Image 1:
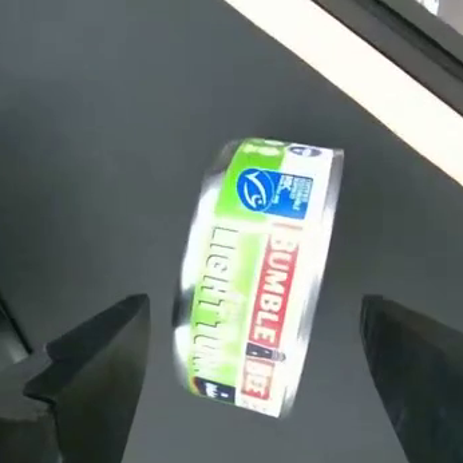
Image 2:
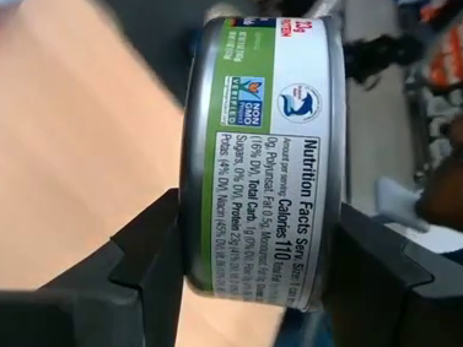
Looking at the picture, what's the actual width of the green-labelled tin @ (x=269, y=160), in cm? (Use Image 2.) Around 3.3 cm, I'd say.
